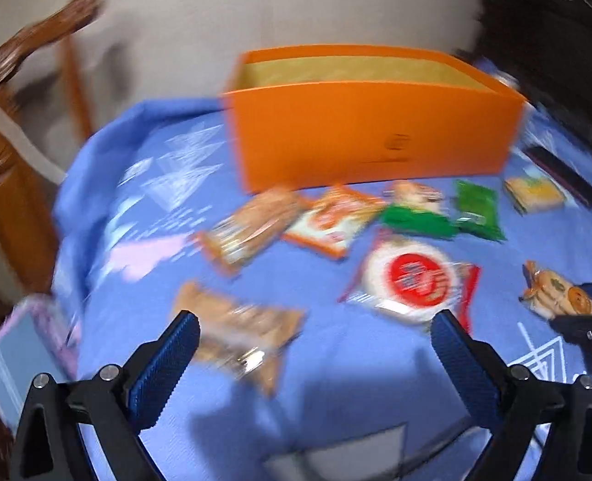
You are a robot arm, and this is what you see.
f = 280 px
Which is the closer of the two, the brown wafer packet at <246, 336> or the orange box at <374, 134>? the brown wafer packet
Roughly how far is the brown wafer packet at <246, 336> from the orange box at <374, 134> in the actual scene (cm)? 21.1 centimetres
i need the depth for the surface at <350, 240>
(in cm) 23.5 centimetres
Okay, the surface at <500, 90> versus the surface at <186, 133>: which one's closer to the camera? the surface at <500, 90>
ok so the surface at <131, 35> and the surface at <454, 245>, which one is further away from the camera in this shot the surface at <131, 35>
What's the length of the vector from the surface at <186, 133> to the surface at <350, 240> (cm)? 34.9 centimetres
The surface at <208, 47> — depth (cm)? 41.5 centimetres
